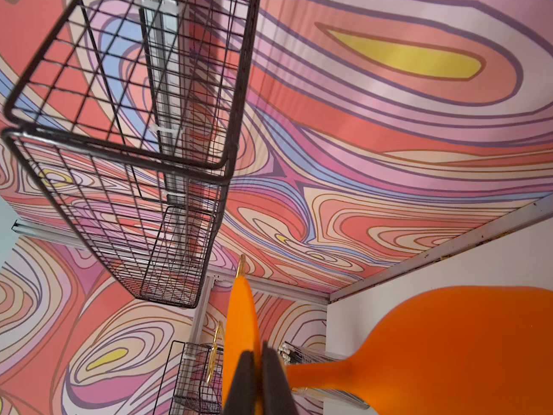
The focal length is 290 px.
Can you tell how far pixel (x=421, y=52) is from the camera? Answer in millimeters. 258 mm
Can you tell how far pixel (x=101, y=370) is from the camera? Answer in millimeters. 710 mm
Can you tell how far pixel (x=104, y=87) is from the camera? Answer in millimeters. 346 mm
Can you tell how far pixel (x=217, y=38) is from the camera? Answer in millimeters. 267 mm
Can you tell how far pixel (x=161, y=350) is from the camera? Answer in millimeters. 763 mm
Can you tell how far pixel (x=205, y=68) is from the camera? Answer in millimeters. 293 mm
